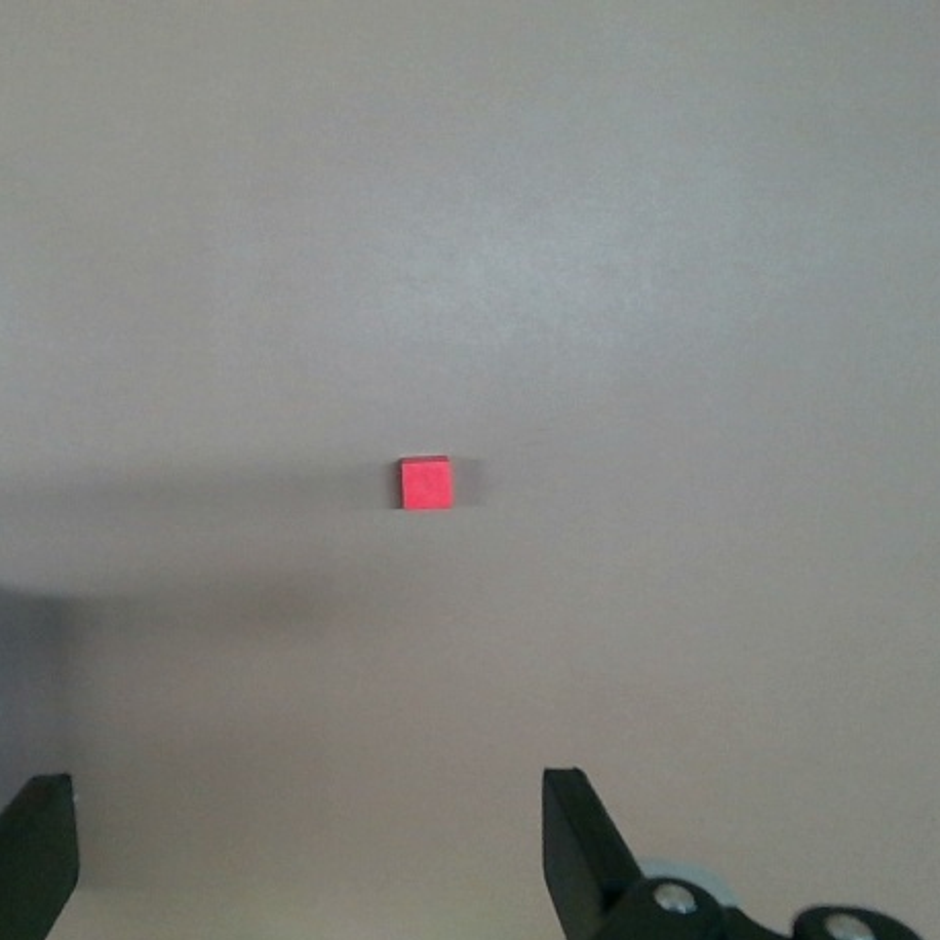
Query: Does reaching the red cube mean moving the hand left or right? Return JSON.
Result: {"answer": "right"}
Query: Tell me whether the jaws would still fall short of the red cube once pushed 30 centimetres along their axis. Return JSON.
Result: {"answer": true}
